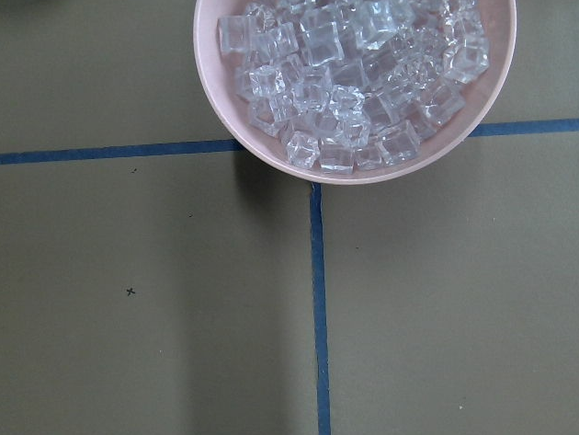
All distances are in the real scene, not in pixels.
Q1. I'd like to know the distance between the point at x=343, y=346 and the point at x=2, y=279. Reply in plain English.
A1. The segment joining the point at x=343, y=346 and the point at x=2, y=279 has a length of 31.6cm.

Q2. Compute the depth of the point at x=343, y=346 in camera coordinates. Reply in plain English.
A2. The camera depth at the point at x=343, y=346 is 36.2cm.

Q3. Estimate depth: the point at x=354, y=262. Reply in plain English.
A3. From where the picture was taken, the point at x=354, y=262 is about 36.2cm away.

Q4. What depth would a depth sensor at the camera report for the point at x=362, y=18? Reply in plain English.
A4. The picture puts the point at x=362, y=18 at a depth of 29.4cm.

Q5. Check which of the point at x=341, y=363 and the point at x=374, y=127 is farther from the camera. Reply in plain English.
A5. Of the point at x=341, y=363 and the point at x=374, y=127, the one with the larger depth is the point at x=341, y=363.

